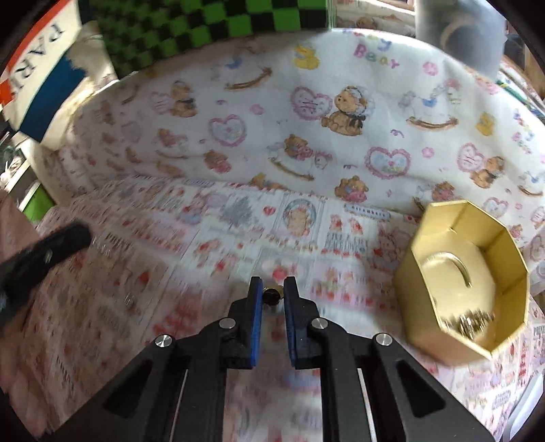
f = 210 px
[request] Give the 3D distance separating the spot at pixel [407, 134] and the spot at pixel [265, 356].
[reply] ~6.9 inches
[request] Give the 3D distance separating the spot at pixel [326, 58] and the spot at pixel [233, 108].
[reply] ~3.2 inches
[request] Give the 3D distance separating the spot at pixel [95, 260] and the spot at pixel [426, 125].
[reply] ~12.5 inches
[request] How far does the camera sit from the spot at pixel [233, 108]?
[reply] ~5.5 inches
[request] What's the depth of the spot at pixel [407, 134] in this frame?
[reply] ~4.4 inches
